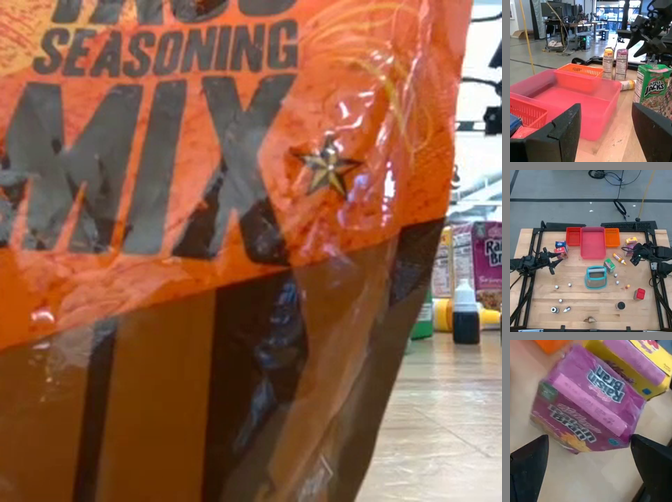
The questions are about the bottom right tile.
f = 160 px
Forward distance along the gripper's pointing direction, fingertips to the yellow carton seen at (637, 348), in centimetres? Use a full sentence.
The approach depth from the fingertips to the yellow carton seen at (637, 348) is about 3.0 centimetres.
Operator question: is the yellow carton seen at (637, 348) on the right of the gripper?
yes
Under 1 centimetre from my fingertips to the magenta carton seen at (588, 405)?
no
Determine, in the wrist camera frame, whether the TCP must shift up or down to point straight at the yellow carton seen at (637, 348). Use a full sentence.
For the fingers to point right at the yellow carton seen at (637, 348), the wrist-cam view says move up.
